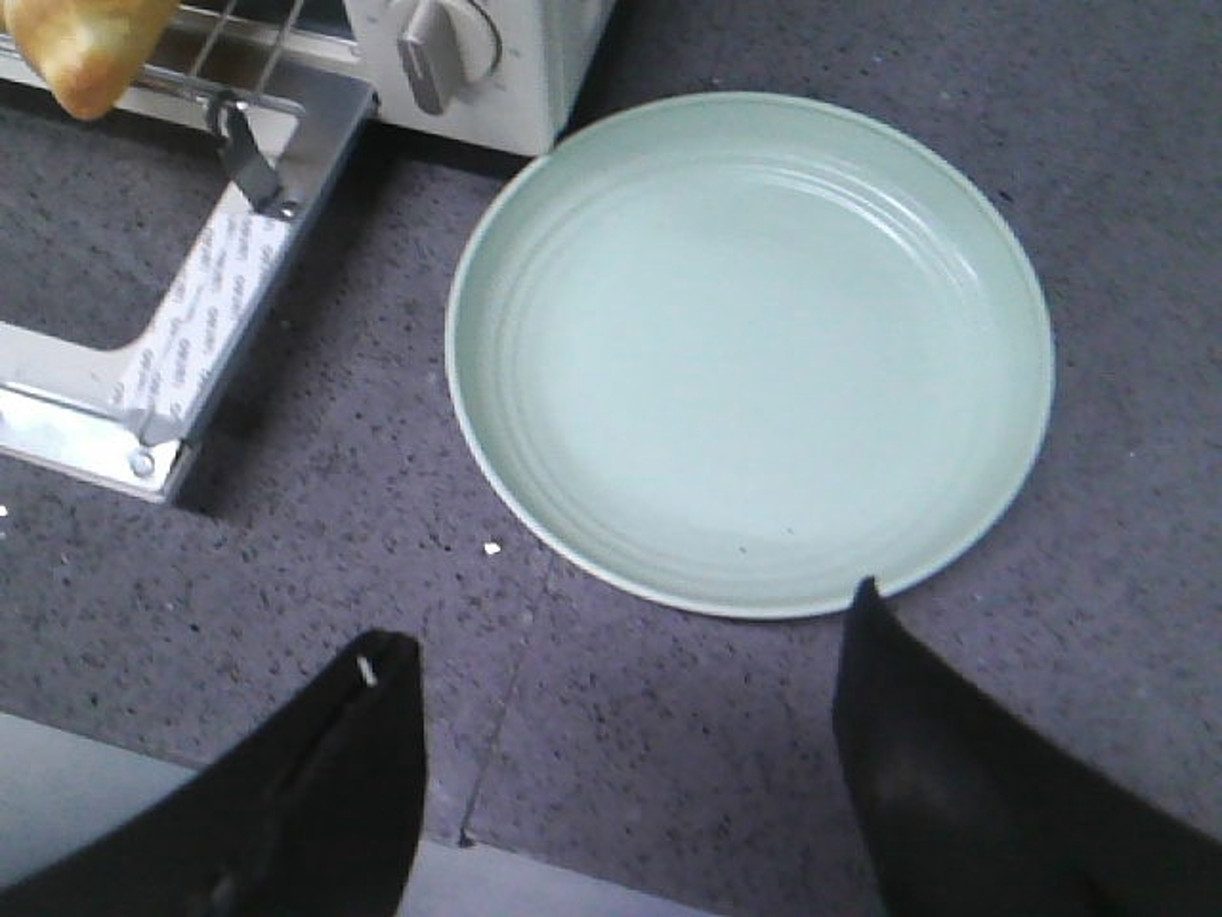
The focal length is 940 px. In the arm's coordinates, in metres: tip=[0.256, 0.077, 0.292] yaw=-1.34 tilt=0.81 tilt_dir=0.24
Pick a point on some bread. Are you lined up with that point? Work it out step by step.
Bread: pixel (86, 46)
Spot straight below the gripper: (635, 812)
Error right in the picture ≈ -0.150 m
Error up in the picture ≈ 0.198 m
Picture right, in the arm's axes = (cos(yaw), sin(yaw)) = (cos(-1.34), sin(-1.34)) = (0.229, -0.973)
Picture up, in the arm's axes = (-sin(yaw), cos(yaw)) = (0.973, 0.229)
Move = error right × picture right + error up × picture up = -0.150 × (0.229, -0.973) + 0.198 × (0.973, 0.229) = (0.158, 0.191) m
Goal = tip + move = (0.256, 0.077) + (0.158, 0.191) = (0.414, 0.268) m
Distance to move = √(0.158² + 0.191²) = 0.248 m
Lined up (within 0.02 m)? 0.248 ≥ 0.02, so no
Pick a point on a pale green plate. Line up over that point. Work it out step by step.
Pale green plate: pixel (749, 339)
Spot straight below the gripper: (635, 812)
Error right in the picture ≈ 0.045 m
Error up in the picture ≈ 0.157 m
Picture right, in the arm's axes = (cos(yaw), sin(yaw)) = (cos(-1.34), sin(-1.34)) = (0.229, -0.973)
Picture up, in the arm's axes = (-sin(yaw), cos(yaw)) = (0.973, 0.229)
Move = error right × picture right + error up × picture up = 0.045 × (0.229, -0.973) + 0.157 × (0.973, 0.229) = (0.163, -0.008) m
Goal = tip + move = (0.256, 0.077) + (0.163, -0.008) = (0.419, 0.069) m
Distance to move = √(0.163² + (-0.008)²) = 0.163 m
Lined up before moving (within 0.02 m)? 0.163 ≥ 0.02, so no
